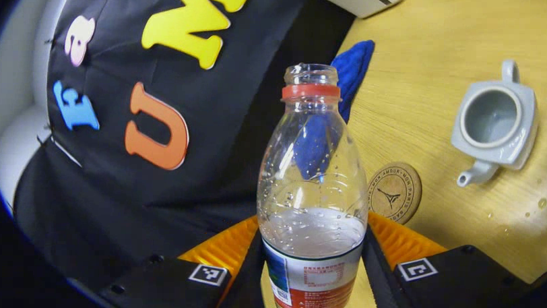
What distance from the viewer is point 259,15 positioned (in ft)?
1.490

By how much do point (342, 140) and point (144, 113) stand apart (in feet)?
2.399

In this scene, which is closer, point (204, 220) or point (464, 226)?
point (464, 226)

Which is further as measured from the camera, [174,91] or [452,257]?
[174,91]

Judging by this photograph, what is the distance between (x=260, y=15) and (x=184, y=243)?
2.940ft

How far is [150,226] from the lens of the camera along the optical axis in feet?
2.294

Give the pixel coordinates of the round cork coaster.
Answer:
[394, 191]

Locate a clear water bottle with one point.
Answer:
[312, 174]

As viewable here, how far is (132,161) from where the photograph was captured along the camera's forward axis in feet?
2.300

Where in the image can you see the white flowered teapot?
[496, 125]

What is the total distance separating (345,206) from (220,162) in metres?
0.615

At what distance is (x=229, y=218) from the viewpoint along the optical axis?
2.672 ft

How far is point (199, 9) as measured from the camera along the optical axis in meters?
0.446

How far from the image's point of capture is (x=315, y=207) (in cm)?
9.4

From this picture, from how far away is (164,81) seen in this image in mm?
574

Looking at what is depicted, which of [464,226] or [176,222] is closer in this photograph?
[464,226]

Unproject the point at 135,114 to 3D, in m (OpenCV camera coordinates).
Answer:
(-0.500, -0.129, 0.632)

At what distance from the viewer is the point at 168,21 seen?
1.525ft

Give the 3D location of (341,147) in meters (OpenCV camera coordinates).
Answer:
(0.031, -0.003, 0.093)

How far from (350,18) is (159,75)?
0.613 metres
